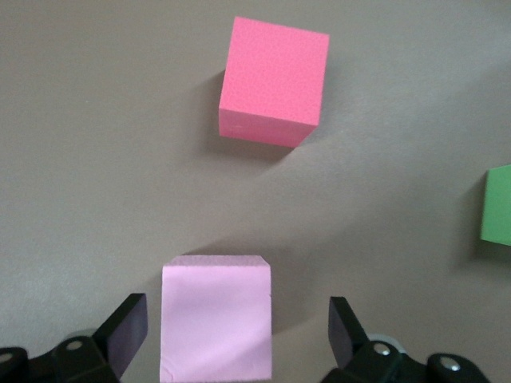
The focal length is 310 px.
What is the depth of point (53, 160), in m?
0.223
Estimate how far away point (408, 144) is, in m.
0.252
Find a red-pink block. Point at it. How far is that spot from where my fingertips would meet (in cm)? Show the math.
Where the fingertips would meet: at (238, 311), depth ≈ 16.4 cm
Red-pink block: at (274, 79), depth ≈ 18.3 cm
Forward = object depth − fingertip depth = 18.3 − 16.4 = 1.9 cm
Right of the fingertips ≈ 2.0 cm
Down from the fingertips ≈ -13.1 cm
Straight-line distance = √(forward² + right² + down²) = √(1.9² + 2.0² + (-13.1)²) = 13.4 cm
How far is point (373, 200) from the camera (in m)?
0.244
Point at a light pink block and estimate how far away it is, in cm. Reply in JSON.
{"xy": [215, 318], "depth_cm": 16.5}
